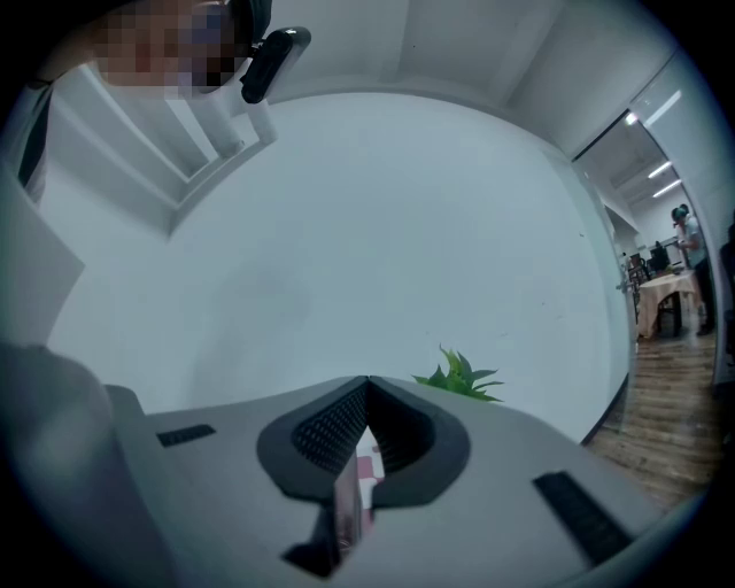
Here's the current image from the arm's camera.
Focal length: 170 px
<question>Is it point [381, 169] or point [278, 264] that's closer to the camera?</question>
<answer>point [278, 264]</answer>
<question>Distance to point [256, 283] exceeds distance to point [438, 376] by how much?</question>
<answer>14.2 cm</answer>
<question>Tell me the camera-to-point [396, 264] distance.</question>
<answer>50.5 cm</answer>
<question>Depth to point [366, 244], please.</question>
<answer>51.2 cm</answer>
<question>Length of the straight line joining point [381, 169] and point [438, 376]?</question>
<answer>69.4 cm</answer>
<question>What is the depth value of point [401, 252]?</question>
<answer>51.3 cm</answer>
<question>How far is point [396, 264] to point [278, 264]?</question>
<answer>35.7 cm</answer>
